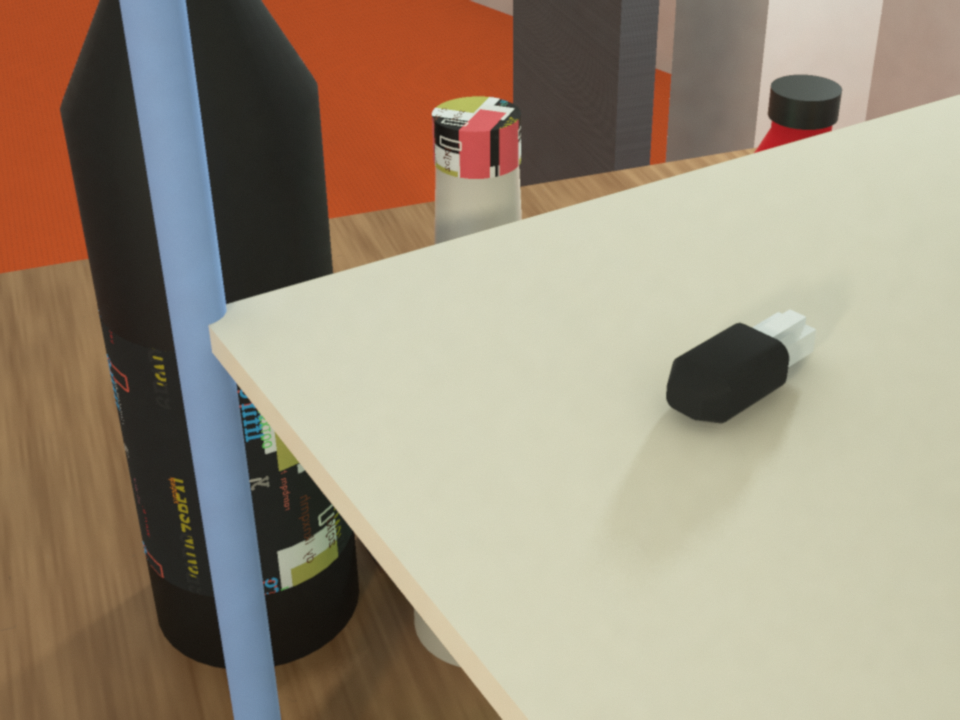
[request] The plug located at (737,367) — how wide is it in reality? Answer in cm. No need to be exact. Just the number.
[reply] 2
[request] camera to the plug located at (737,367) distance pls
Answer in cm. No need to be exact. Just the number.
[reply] 32
